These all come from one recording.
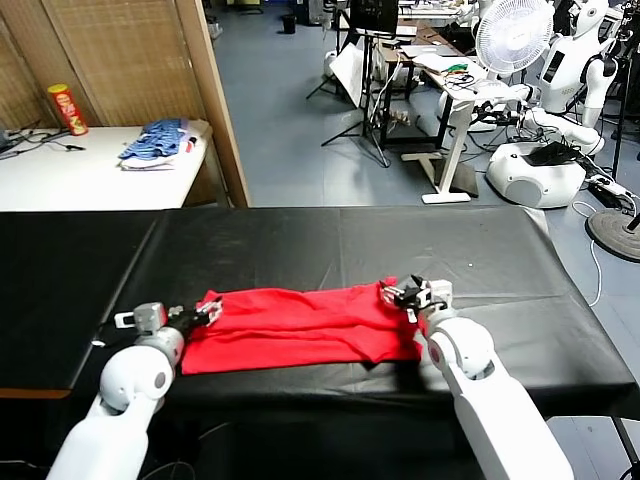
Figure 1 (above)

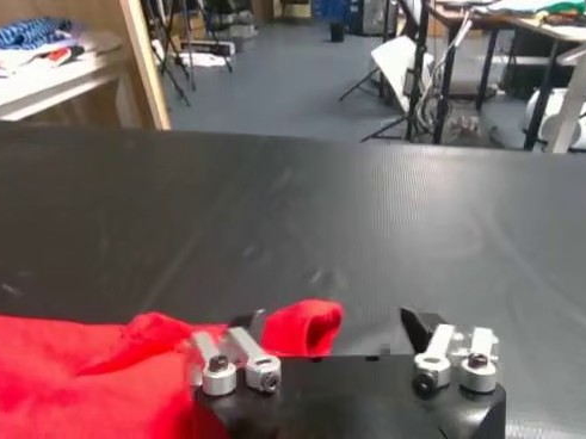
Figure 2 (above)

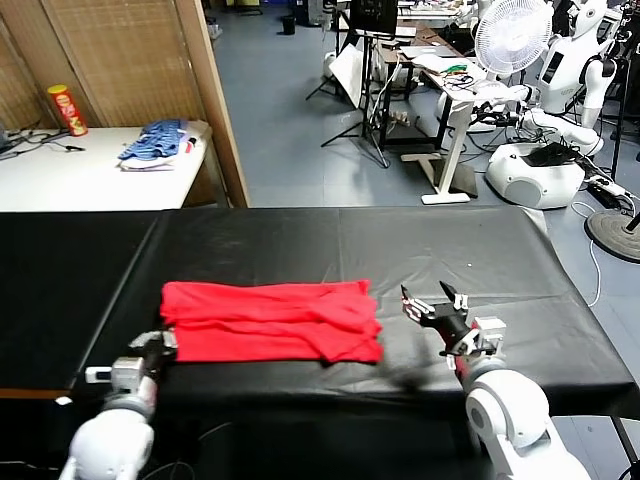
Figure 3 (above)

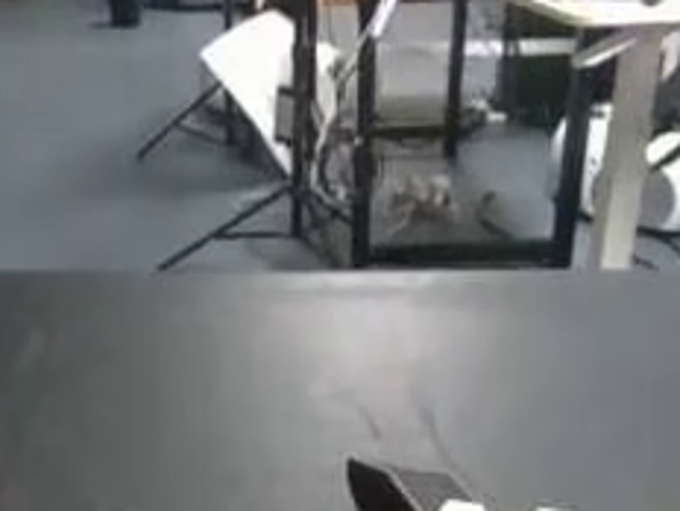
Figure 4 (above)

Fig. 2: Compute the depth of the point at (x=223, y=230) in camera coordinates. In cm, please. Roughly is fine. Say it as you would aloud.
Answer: thirty-four centimetres
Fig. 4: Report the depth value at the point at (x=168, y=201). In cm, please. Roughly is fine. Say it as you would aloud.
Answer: two hundred ninety-nine centimetres
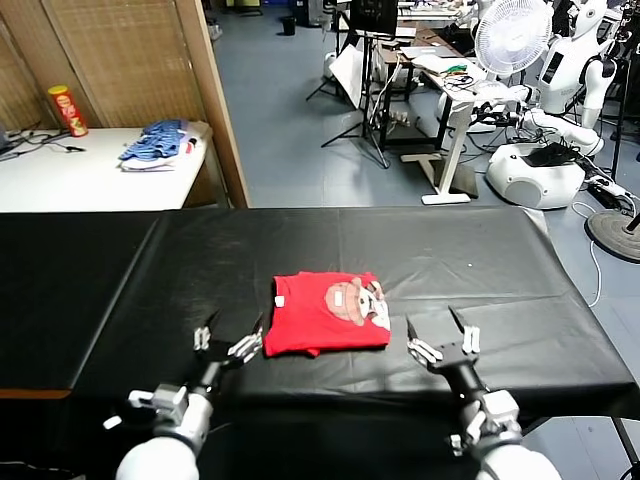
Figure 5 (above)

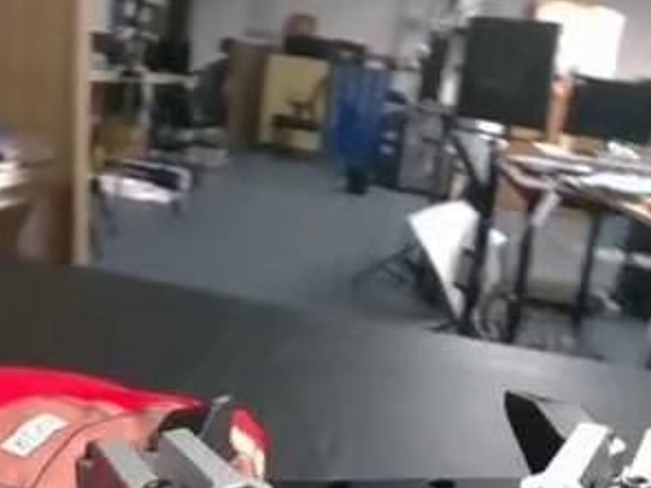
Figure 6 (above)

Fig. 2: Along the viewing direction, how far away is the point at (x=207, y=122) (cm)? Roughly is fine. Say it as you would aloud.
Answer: two hundred ninety centimetres
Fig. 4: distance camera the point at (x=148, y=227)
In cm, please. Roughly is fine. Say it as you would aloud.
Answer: two hundred seventy-nine centimetres
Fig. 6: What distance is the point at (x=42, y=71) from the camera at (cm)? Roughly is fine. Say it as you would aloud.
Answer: one hundred fifty-eight centimetres
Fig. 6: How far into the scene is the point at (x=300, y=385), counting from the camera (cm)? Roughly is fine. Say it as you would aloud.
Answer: fifty-three centimetres
